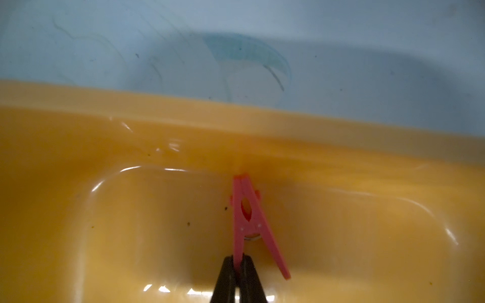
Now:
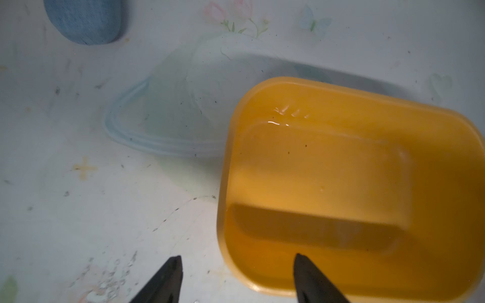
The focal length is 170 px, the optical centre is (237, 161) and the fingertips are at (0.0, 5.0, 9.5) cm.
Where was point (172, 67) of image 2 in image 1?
out of view
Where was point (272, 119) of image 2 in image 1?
[150, 158]
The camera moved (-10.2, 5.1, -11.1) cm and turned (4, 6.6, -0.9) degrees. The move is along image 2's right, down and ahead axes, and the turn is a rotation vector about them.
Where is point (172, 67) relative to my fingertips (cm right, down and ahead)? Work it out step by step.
Same point in image 1: out of view, so can't triangulate
Depth ≈ 19.8 cm
Right of the camera ≈ -7.5 cm
Down from the camera ≈ -10.3 cm
Offset = (right, down, depth) − fingertips = (-7.5, -10.3, 19.8) − (0.0, 5.0, 9.5) = (-7.5, -15.3, 10.3) cm
Would closing now pinch that exact spot? no
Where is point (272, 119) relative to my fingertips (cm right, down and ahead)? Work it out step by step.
Same point in image 1: (150, 158)
Lens distortion: small
With the camera's turn undone = (150, 158) rotated by (-4, -6.6, 0.9) degrees = (123, 168)
Parallax in x = 123 − 272 = -149 px
Pixels from centre = 123 − 237 = -114 px
Depth = (focal length × move right − pixels from centre × move ahead) / parallax = (170 × (-10.2) − (-114) × (-11.1)) / (-149) = (-1734 − 1265.4) / (-149) = -2999.4 / (-149) = 20.1 cm
Right of the camera ≈ 4.1 cm
Down from the camera ≈ -4.7 cm
Offset = (right, down, depth) − fingertips = (4.1, -4.7, 20.1) − (0.0, 5.0, 9.5) = (4.1, -9.7, 10.6) cm
Would closing now pinch that exact spot? no
